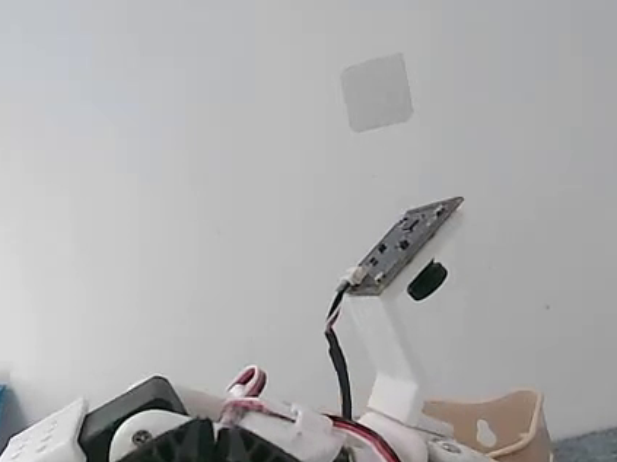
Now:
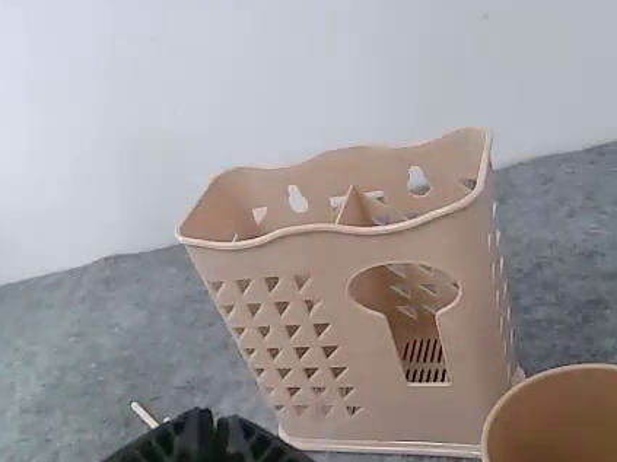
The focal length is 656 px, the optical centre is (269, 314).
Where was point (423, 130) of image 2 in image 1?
[498, 397]
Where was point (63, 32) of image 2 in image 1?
[198, 306]
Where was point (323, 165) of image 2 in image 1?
hidden
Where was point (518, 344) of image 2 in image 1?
out of view
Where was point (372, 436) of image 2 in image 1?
out of view
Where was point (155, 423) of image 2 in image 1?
out of view
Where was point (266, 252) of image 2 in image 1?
out of view
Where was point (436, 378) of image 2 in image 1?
out of view
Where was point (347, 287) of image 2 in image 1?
out of view
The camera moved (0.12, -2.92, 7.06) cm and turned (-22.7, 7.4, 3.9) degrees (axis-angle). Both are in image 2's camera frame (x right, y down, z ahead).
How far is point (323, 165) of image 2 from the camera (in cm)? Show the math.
Match in image 1: hidden, so can't triangulate
Estimated depth ≈ 34.5 cm
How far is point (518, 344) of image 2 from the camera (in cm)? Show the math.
Match in image 1: out of view, so can't triangulate
Estimated depth ≈ 40.7 cm
